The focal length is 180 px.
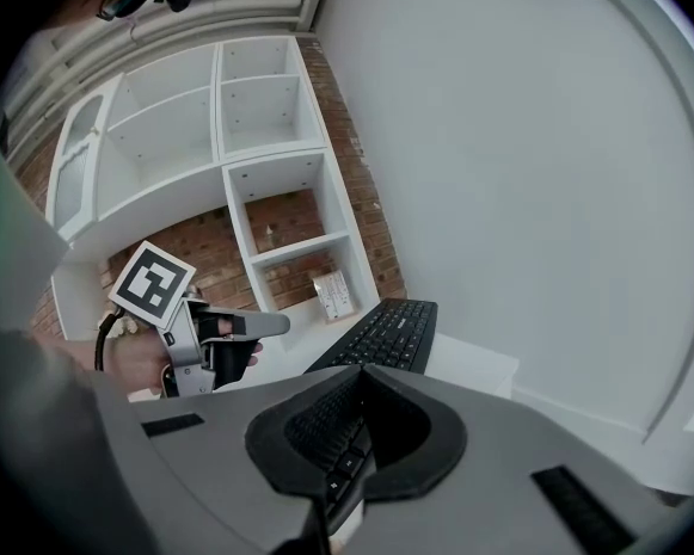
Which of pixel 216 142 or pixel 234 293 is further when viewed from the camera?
pixel 234 293

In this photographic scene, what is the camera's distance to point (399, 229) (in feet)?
2.593

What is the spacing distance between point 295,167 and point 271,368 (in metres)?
0.549

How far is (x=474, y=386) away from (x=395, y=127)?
832 millimetres

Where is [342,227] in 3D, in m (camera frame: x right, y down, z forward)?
(-0.015, -0.145, 0.510)

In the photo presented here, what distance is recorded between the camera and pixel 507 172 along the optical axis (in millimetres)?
309

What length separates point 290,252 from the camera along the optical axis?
44.7 cm

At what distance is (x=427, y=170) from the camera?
534 mm

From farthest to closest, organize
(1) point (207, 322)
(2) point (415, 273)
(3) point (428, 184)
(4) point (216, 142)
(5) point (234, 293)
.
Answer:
(2) point (415, 273), (5) point (234, 293), (3) point (428, 184), (4) point (216, 142), (1) point (207, 322)

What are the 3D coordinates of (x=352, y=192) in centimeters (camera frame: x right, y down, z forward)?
(2.4, -40.4, 81.2)

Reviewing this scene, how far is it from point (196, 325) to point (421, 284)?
801mm

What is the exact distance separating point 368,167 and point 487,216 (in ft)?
2.132

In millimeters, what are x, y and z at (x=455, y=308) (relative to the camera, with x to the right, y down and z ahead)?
(429, 125, 636)

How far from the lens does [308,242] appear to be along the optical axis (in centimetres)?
44.4

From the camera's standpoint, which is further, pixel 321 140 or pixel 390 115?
pixel 390 115

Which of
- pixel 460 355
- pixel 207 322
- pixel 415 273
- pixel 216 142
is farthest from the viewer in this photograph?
pixel 415 273

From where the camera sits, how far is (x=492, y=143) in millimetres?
308

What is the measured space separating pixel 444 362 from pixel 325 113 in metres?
1.150

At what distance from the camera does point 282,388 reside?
0.077 meters

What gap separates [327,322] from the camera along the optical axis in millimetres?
538

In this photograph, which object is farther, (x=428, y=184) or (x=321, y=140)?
(x=428, y=184)

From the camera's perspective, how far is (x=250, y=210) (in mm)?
666

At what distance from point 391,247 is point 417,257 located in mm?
177
